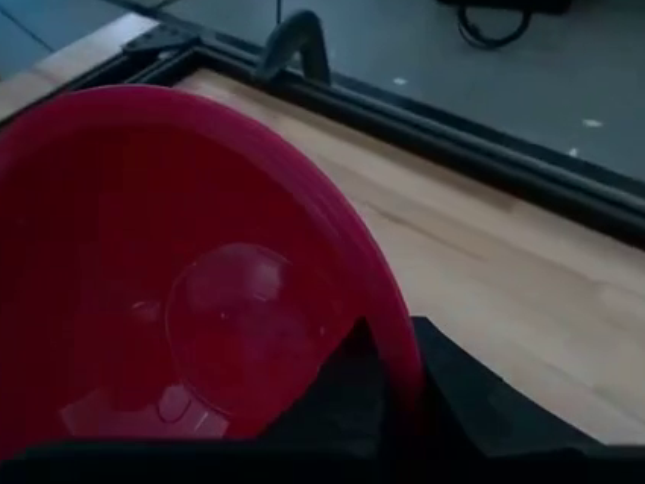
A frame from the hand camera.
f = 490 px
| more remote of pixel x=547, y=275 and pixel x=506, y=50 | Pixel x=506, y=50. |
| farther of pixel x=137, y=61 and pixel x=196, y=222 | Pixel x=137, y=61. |
| sensor-to-pixel x=135, y=290 distance | 5.5 inches. |
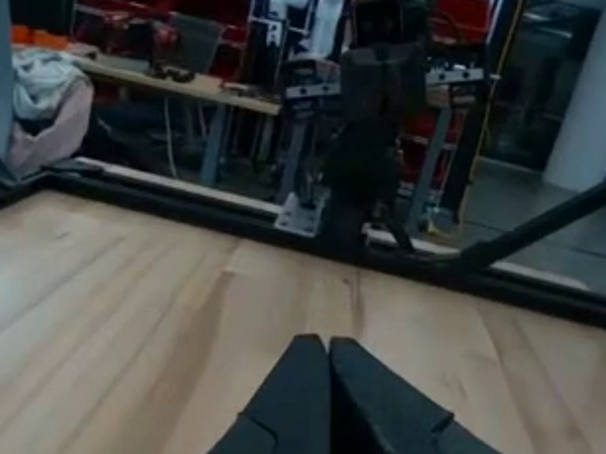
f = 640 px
| more remote of pixel x=324, y=89 and pixel x=0, y=445 | Pixel x=324, y=89. |
| farther of pixel x=435, y=449 and pixel x=151, y=125 | Pixel x=151, y=125. |
| sensor-to-pixel x=299, y=320 distance | 22.6 inches. |
